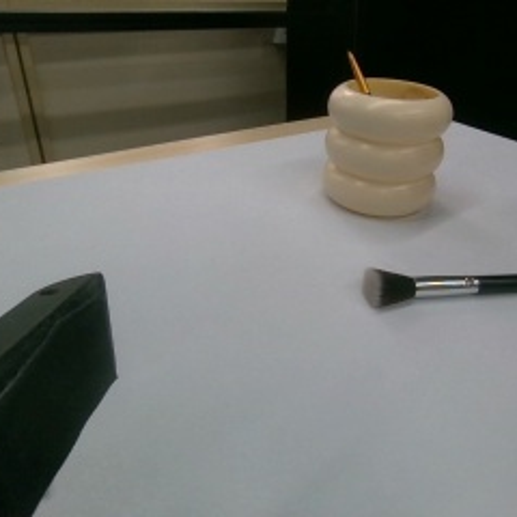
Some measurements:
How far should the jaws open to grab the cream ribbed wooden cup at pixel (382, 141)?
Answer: Best guess: 9.5 cm.
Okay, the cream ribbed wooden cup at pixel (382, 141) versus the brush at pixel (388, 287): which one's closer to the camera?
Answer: The brush is nearer the lens.
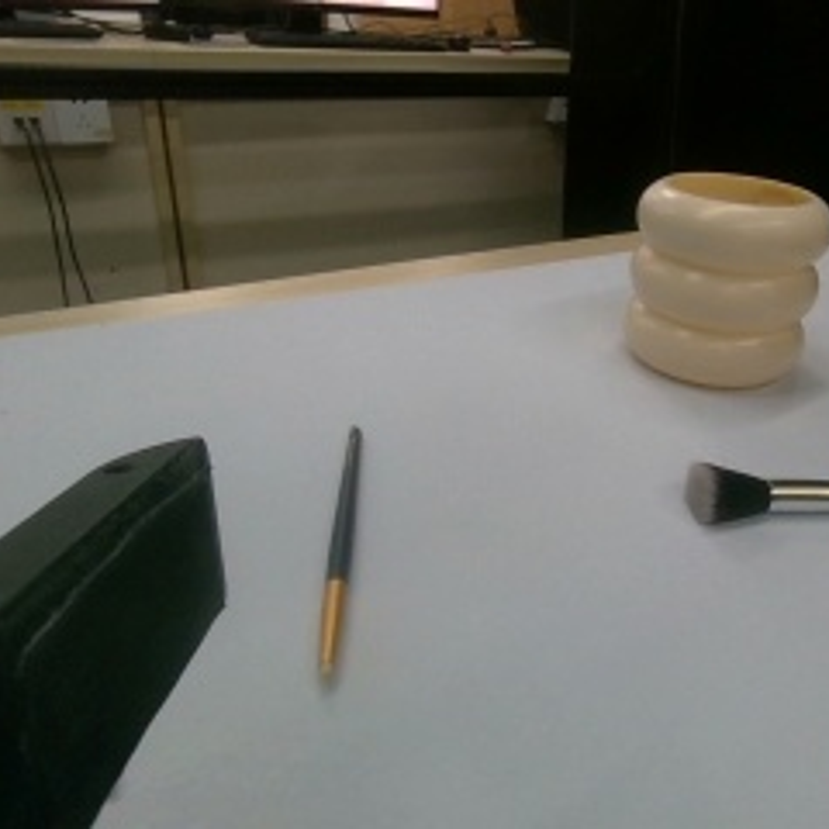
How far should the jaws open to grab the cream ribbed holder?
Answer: Best guess: 9.6 cm.
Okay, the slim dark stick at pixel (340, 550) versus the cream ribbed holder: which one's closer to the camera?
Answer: The slim dark stick is nearer the lens.
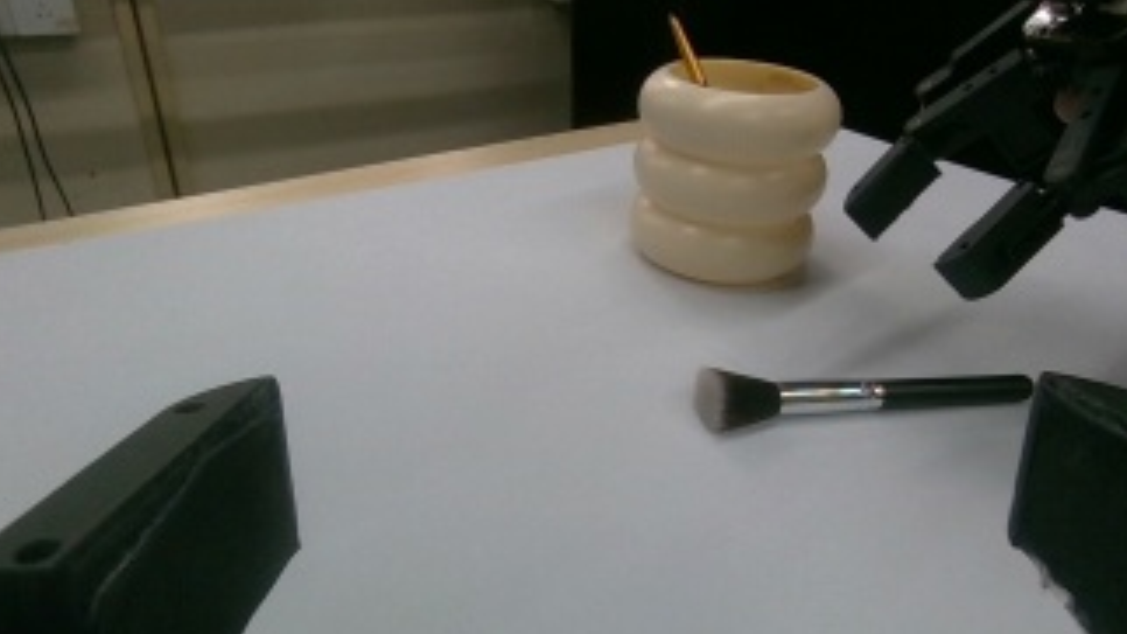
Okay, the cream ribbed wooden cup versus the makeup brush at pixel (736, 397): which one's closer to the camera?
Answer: The makeup brush is nearer the lens.
